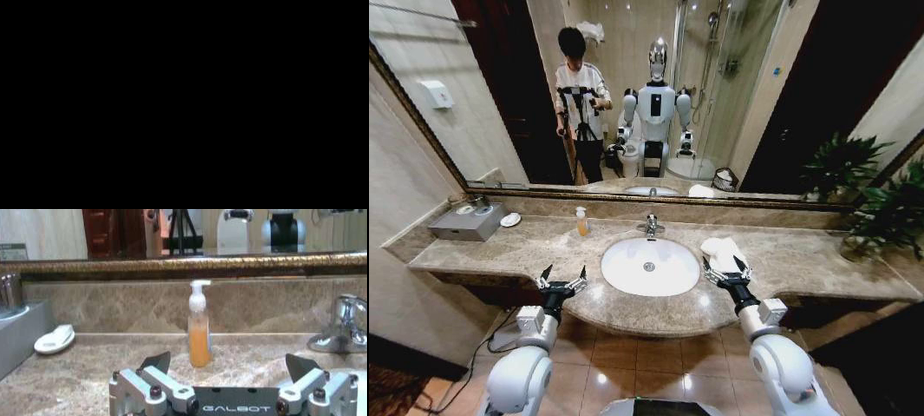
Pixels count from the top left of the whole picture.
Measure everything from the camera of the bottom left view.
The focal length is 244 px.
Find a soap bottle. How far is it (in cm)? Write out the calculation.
Pixel: (199, 335)
Edge pixels: (188, 323), (209, 323)
Size in pixels = 209 − 188 = 21 px
Real size ≈ 5.1 cm
Depth = focal length × real size ÷ size in pixels = 244 × 5.1 ÷ 21 = 59.3 cm
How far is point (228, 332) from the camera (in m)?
0.68
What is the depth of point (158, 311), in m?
0.69
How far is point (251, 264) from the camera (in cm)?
63.9
